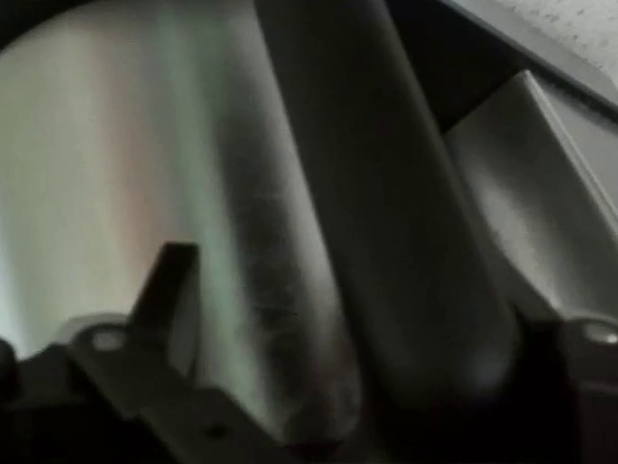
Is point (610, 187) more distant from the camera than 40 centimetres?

no

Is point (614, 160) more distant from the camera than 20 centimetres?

yes

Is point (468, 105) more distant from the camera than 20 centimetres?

yes

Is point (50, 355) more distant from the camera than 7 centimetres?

yes

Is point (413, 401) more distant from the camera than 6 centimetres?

yes

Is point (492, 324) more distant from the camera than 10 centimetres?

yes

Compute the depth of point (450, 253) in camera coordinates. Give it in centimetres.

14.7 centimetres

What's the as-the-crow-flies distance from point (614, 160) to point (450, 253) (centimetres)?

17.5 centimetres

